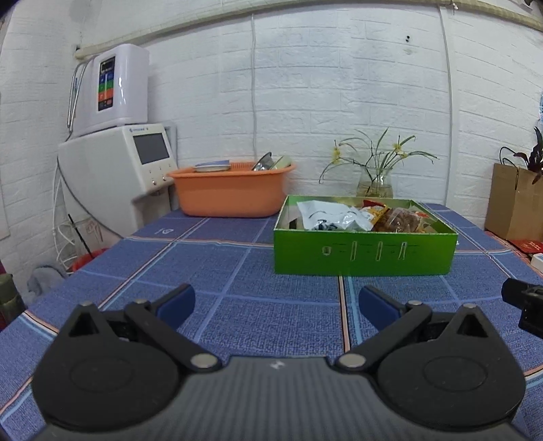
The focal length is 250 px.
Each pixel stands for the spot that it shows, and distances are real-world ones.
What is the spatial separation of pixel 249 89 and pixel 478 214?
3.021 ft

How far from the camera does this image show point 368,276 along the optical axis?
1.119 ft

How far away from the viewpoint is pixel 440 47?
0.558 metres

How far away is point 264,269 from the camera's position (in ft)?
1.214

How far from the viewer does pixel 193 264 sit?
1.264ft

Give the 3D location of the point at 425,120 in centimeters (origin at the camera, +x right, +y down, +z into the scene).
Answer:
(46.7, -33.5, 66.5)

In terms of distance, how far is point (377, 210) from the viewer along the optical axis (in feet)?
1.243

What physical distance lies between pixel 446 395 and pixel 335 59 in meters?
0.836

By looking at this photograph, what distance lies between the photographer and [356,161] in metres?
0.671

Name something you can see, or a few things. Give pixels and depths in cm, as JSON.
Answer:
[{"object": "green box", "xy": [364, 253], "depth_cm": 33.0}, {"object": "blue checked tablecloth", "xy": [237, 258], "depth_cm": 40.7}, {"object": "orange plastic basin", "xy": [230, 193], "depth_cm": 57.0}]

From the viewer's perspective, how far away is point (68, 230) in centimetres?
74.7

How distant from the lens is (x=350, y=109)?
699mm

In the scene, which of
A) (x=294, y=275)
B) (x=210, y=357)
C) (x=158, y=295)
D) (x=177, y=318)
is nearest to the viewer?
(x=210, y=357)

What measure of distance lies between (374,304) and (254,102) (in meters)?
0.765

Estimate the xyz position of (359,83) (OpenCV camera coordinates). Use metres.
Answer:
(0.247, -0.437, 0.665)

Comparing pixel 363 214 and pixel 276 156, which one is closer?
pixel 363 214

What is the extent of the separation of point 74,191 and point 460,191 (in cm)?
136.4

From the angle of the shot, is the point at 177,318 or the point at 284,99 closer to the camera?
the point at 177,318
